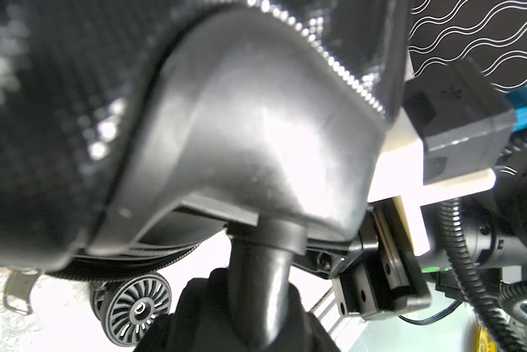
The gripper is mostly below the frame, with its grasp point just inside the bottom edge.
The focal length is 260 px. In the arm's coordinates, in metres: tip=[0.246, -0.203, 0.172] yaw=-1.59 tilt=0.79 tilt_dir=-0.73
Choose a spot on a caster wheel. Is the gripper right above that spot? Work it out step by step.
Caster wheel: pixel (137, 298)
Spot straight below the gripper: (239, 333)
Error right in the image ≈ -0.005 m
Error up in the image ≈ -0.024 m (as if seen from straight overhead; perspective puts the point's pixel above the landing spot)
Image right, in the arm's axes = (cos(yaw), sin(yaw)) = (cos(-1.59), sin(-1.59)) = (-0.019, -1.000)
Image up, in the arm's axes = (-sin(yaw), cos(yaw)) = (1.000, -0.019)
Move = error right · image right + error up · image up = -0.005 · (-0.019, -1.000) + (-0.024) · (1.000, -0.019) = (-0.024, 0.005) m
New position = tip + move = (0.246, -0.203) + (-0.024, 0.005) = (0.222, -0.198) m
Length of the move = √((-0.024)² + 0.005²) = 0.025 m
Lined up (within 0.02 m)? 0.025 ≥ 0.02, so no
